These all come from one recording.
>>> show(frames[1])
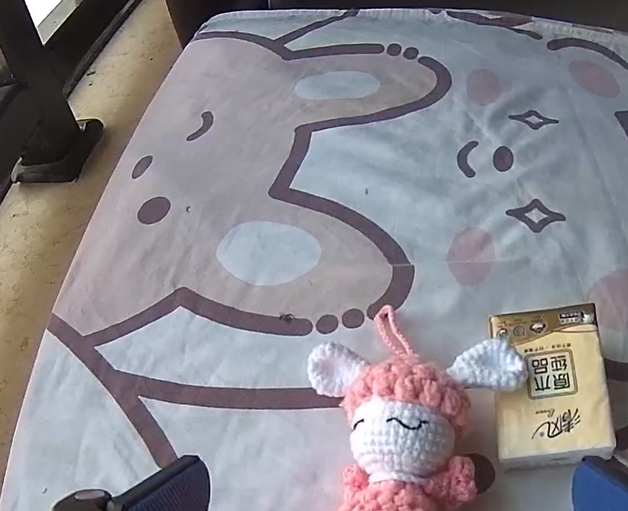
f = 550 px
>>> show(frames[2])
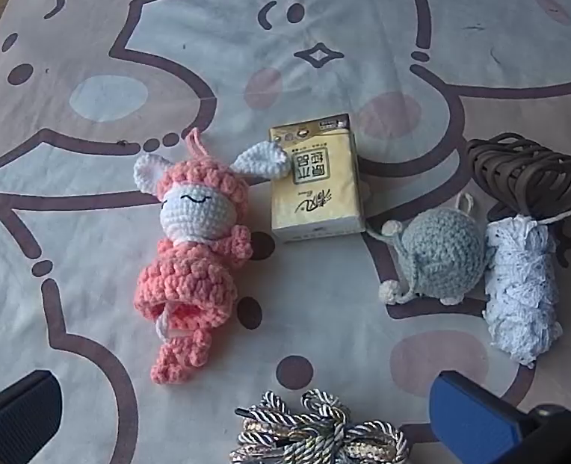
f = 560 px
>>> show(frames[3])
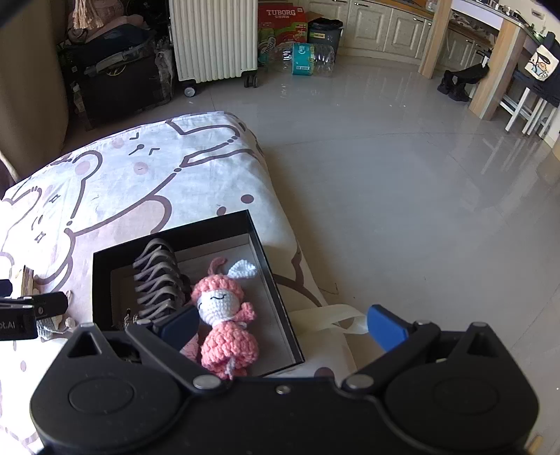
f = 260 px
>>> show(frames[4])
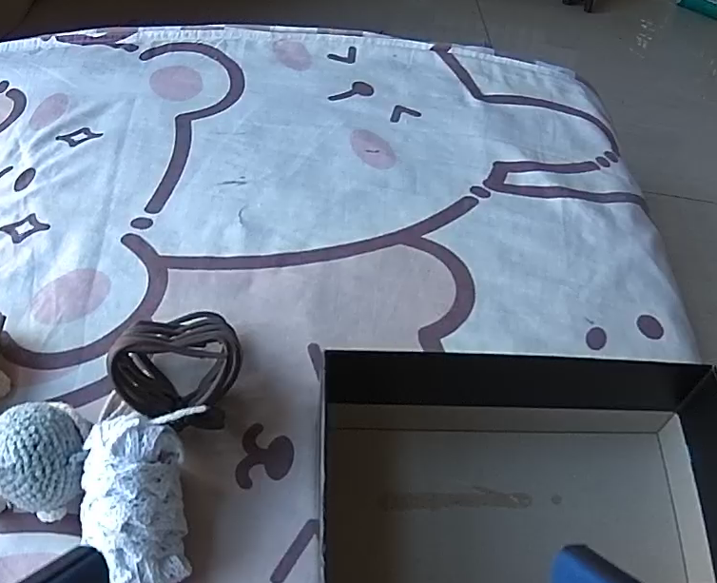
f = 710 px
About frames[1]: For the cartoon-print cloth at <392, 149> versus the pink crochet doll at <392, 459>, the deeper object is the cartoon-print cloth.
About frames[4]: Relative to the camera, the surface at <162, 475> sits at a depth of 29.6 centimeters.
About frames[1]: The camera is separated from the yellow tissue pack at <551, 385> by 22.9 centimeters.
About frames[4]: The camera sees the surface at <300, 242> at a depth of 44.6 centimeters.
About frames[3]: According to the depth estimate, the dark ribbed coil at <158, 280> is 24.9 centimeters from the camera.
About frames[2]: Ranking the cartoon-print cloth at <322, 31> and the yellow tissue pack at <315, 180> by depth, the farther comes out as the cartoon-print cloth.
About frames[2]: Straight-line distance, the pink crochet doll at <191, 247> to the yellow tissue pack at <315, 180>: 8.5 centimeters.
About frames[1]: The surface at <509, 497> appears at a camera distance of 22.9 centimeters.
